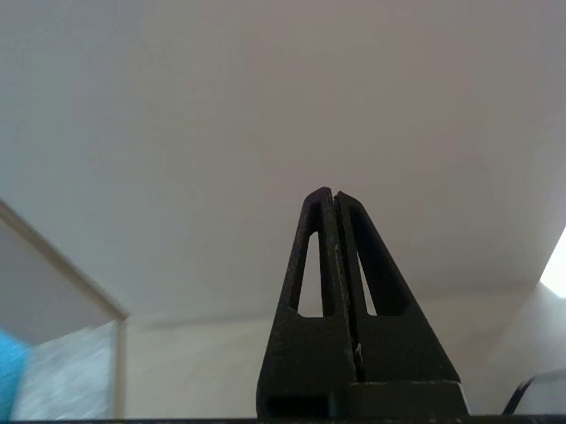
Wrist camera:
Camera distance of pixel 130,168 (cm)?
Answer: 54.6
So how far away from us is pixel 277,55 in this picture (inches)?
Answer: 17.0
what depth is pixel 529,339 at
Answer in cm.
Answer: 74.4
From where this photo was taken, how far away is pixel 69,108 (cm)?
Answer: 47.2
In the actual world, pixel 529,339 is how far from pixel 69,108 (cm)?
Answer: 89.3
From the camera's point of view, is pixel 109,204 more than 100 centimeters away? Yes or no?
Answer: no
